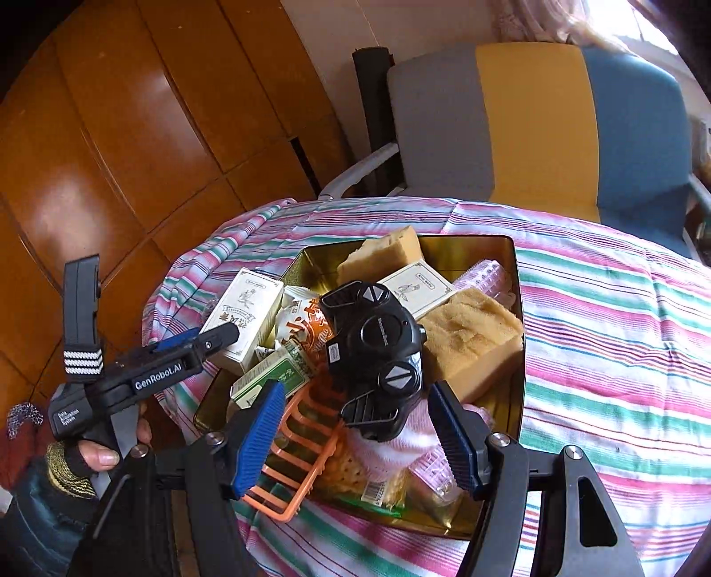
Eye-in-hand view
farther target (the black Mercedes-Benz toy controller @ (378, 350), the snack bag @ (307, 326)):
the snack bag
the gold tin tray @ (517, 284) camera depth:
20.1 centimetres
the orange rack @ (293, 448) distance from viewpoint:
19.4 centimetres
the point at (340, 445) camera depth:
18.6 centimetres
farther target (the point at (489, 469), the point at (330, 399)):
the point at (330, 399)
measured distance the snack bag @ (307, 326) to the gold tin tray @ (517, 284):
18.5 centimetres
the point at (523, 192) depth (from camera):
70.7 centimetres
